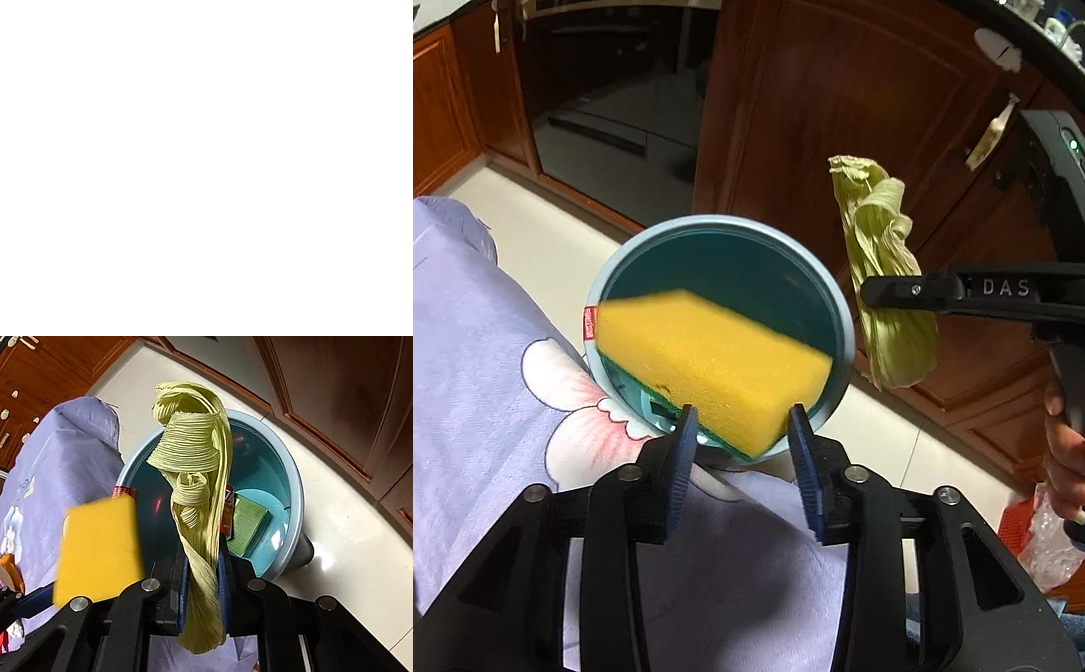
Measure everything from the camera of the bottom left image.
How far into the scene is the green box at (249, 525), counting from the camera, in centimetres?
40.4 centimetres.
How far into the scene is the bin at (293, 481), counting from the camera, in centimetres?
20.2 centimetres.
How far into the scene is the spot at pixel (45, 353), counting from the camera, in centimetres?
85.5 centimetres.
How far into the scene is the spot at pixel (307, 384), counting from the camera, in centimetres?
34.1 centimetres.
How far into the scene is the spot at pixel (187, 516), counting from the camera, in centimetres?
9.4 centimetres.
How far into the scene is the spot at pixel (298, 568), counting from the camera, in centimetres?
56.7 centimetres.
